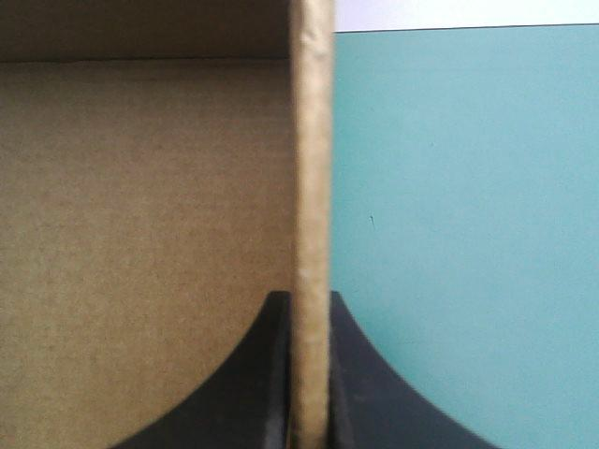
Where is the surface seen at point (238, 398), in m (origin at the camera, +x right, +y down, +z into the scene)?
(-0.009, 0.030, 0.072)

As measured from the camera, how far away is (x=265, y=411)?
6.8 centimetres

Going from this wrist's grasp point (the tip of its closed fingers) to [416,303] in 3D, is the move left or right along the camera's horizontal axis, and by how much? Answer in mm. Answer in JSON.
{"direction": "right", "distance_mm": 90}

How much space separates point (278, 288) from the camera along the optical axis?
0.549 feet

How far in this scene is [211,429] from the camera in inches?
2.47

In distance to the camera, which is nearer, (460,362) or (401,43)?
(460,362)

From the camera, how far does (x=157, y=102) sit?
165mm

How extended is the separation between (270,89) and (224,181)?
37mm

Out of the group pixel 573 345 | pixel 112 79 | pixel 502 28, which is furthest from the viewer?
pixel 502 28

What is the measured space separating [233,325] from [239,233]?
3.4 centimetres

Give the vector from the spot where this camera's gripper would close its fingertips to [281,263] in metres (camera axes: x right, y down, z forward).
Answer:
(-0.008, -0.010, 0.044)

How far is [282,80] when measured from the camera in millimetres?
164

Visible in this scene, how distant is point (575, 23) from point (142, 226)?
0.46 metres

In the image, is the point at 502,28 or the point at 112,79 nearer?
the point at 112,79

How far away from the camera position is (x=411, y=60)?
45.7cm

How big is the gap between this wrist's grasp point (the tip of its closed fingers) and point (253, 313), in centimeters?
5.0

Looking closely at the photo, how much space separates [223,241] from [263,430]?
10.8 cm

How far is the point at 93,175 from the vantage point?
16.8 cm

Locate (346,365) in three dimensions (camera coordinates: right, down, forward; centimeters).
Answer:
(0.9, 3.0, 8.4)

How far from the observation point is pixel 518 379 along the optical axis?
1.066ft

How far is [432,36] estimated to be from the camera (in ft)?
1.52

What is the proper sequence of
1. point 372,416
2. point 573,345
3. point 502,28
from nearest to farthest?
1. point 372,416
2. point 573,345
3. point 502,28

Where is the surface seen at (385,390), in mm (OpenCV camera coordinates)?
(14, 31, 76)

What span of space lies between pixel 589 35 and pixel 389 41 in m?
0.18

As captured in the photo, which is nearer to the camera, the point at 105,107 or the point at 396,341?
the point at 105,107

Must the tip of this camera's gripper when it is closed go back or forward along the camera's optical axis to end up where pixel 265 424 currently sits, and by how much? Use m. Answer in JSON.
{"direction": "back", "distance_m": 0.058}

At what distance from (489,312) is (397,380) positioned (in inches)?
11.77
